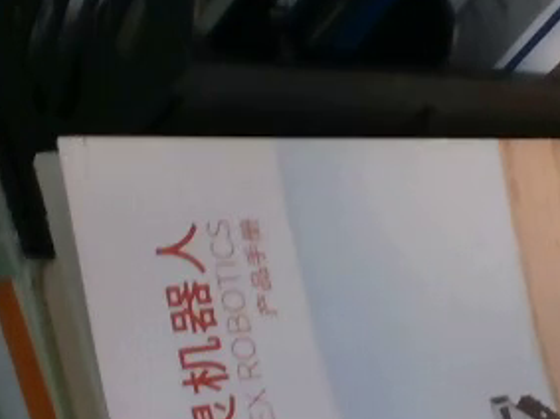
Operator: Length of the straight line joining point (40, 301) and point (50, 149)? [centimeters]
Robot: 5
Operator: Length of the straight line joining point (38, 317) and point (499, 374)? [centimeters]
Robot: 12
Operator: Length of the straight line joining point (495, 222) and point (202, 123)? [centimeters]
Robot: 9
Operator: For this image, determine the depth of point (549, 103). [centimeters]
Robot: 35
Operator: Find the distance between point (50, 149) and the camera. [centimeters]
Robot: 33
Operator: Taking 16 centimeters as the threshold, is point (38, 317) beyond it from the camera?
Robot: Yes
